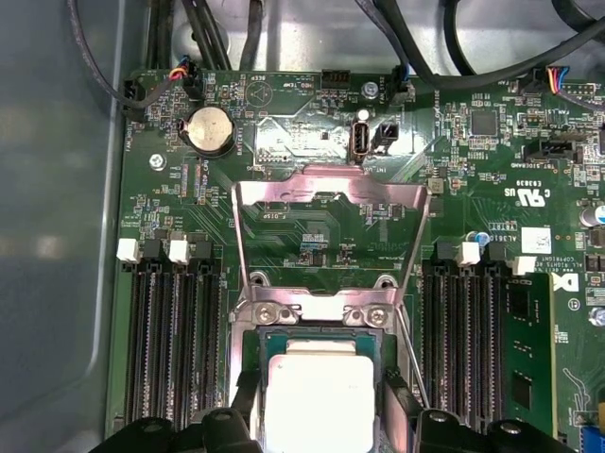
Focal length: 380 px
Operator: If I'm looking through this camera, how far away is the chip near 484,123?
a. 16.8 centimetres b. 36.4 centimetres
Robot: a
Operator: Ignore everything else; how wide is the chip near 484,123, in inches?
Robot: 0.5 inches
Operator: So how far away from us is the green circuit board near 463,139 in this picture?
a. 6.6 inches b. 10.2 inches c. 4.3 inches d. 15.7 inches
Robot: a
